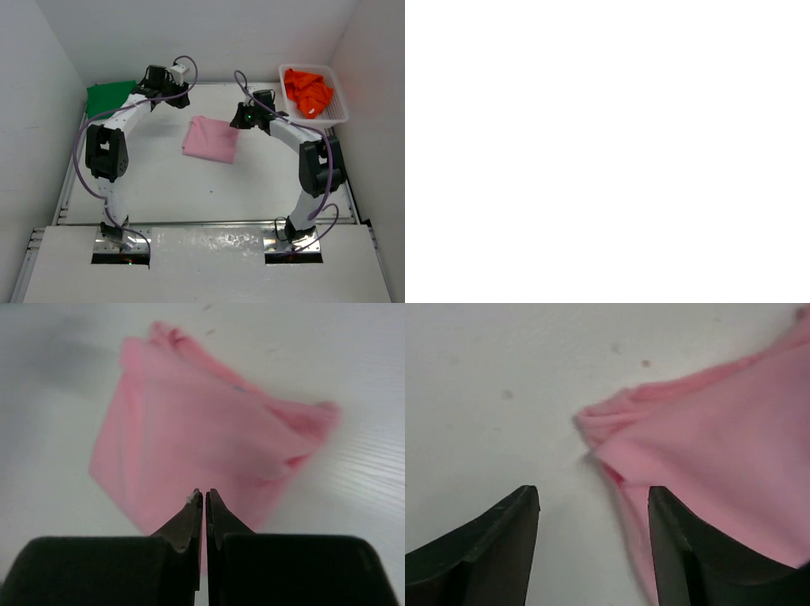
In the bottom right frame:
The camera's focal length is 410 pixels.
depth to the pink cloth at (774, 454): 0.319 m.
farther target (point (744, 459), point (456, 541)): Point (744, 459).
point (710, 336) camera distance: 0.319 m.
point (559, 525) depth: 0.294 m.
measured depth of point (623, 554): 0.298 m.
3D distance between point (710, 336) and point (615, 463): 0.125 m.
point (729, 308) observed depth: 0.323 m.
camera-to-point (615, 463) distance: 0.301 m.
